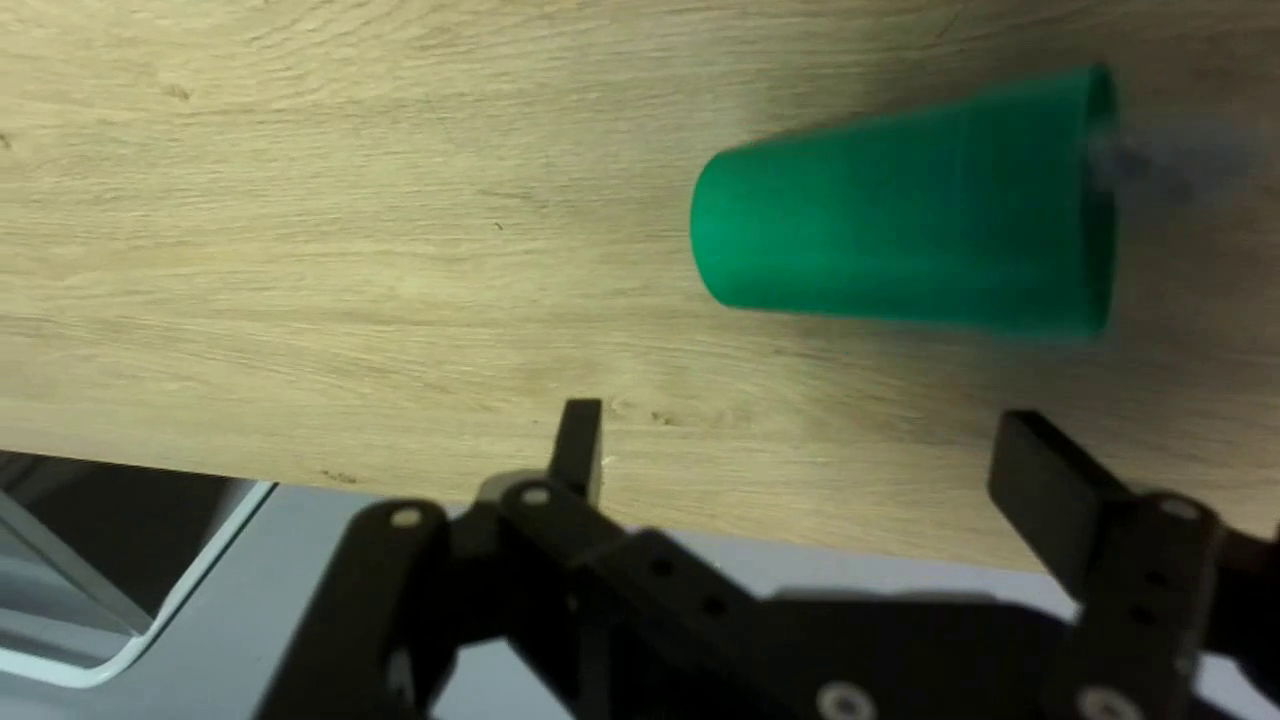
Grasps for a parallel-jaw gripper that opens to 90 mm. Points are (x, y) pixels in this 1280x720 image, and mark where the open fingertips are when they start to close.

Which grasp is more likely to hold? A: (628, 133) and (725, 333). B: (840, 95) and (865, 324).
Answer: B

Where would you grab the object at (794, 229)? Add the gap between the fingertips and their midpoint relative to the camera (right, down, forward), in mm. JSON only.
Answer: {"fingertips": [[879, 67], [940, 342]], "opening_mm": 88, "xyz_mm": [74, -39, 203]}

